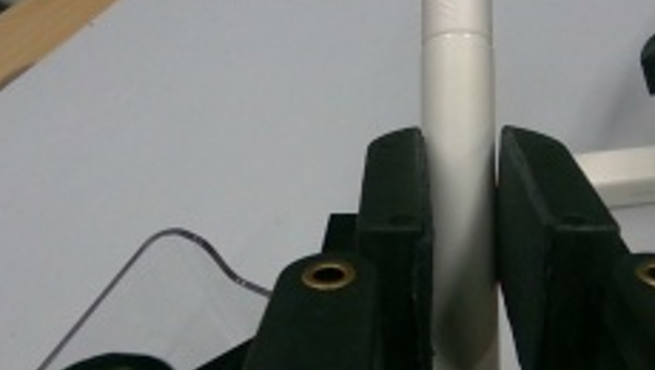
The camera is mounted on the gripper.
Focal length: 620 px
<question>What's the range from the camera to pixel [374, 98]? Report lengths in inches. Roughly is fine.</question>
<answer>Around 13 in.</answer>
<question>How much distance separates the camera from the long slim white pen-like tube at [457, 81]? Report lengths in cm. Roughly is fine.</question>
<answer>It's about 10 cm away.</answer>
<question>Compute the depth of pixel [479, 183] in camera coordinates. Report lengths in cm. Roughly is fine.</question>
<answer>Pixel [479, 183] sits about 10 cm away.</answer>
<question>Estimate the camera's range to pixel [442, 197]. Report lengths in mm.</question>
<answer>Its depth is about 104 mm.</answer>
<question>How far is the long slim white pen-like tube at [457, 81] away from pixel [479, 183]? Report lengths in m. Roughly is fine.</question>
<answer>They're about 0.02 m apart.</answer>
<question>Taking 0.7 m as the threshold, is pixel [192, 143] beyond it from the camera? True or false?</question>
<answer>False</answer>
